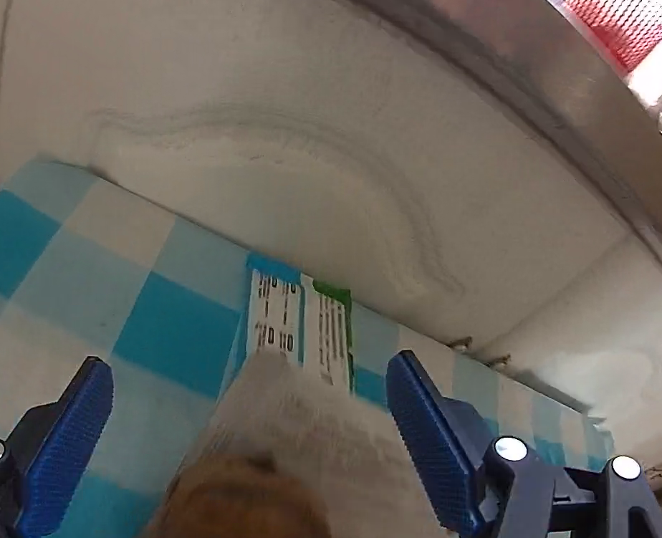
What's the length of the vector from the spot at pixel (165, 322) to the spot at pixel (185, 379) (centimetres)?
3.2 centimeters.
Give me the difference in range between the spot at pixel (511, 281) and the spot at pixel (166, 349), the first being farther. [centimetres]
9.7 centimeters.
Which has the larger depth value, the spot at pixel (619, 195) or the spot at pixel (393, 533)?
The spot at pixel (619, 195).
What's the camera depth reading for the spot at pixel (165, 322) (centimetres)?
20.9 centimeters.
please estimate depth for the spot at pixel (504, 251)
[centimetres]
27.7 centimeters.
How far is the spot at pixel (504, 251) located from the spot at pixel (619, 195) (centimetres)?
8.9 centimeters.
